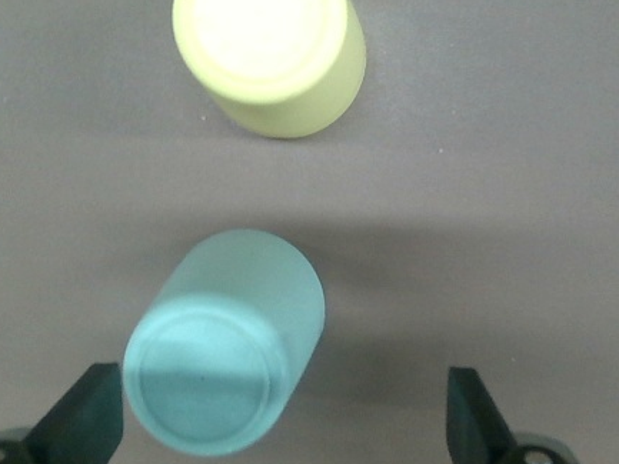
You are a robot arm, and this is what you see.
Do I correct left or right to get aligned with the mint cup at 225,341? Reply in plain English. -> Hmm, left.
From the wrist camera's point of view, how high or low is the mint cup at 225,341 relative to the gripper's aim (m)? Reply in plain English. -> It's 0.007 m up.
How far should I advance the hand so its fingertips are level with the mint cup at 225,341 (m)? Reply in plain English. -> Looks like 0.012 m.
